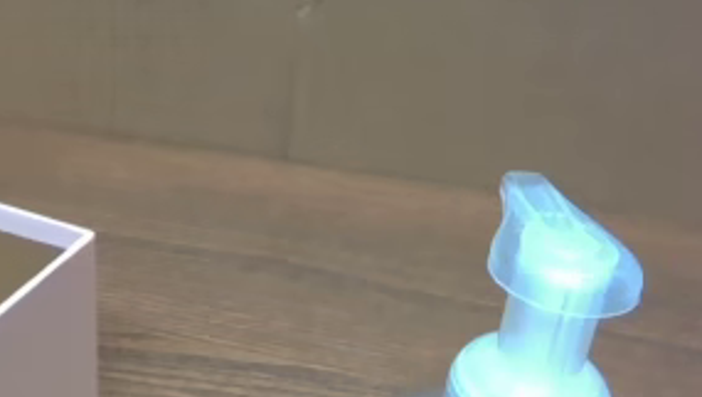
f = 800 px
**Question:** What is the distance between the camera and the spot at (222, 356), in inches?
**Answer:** 16.3 in

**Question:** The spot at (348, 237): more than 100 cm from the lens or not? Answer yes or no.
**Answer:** no

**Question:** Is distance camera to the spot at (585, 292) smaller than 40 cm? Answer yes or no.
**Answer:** yes

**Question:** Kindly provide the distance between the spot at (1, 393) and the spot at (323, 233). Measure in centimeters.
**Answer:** 31.2 cm

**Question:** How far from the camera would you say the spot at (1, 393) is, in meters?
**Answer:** 0.262 m

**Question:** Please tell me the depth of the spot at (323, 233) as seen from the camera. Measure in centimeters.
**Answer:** 55.4 cm

